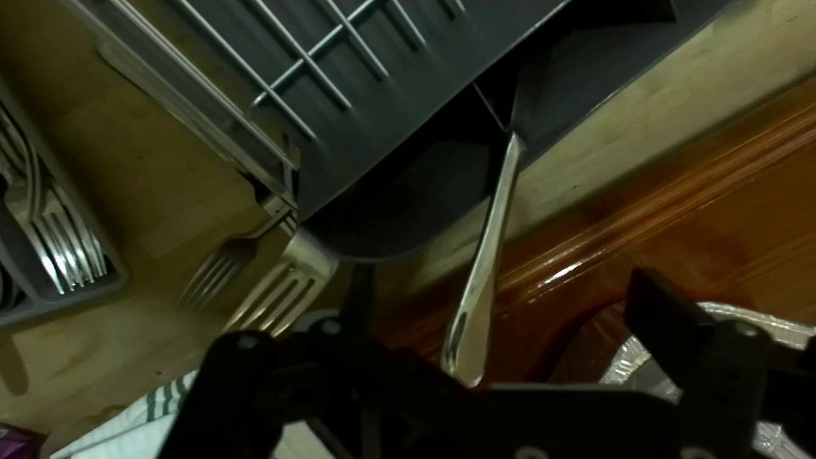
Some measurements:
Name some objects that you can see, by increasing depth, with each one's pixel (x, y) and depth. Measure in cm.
- silver fork: [305, 268], 21.2 cm
- gray dish rack: [373, 120], 25.3 cm
- silver fork: [48, 214], 30.0 cm
- gray cutlery tray: [20, 260], 30.5 cm
- silver fork: [225, 262], 38.2 cm

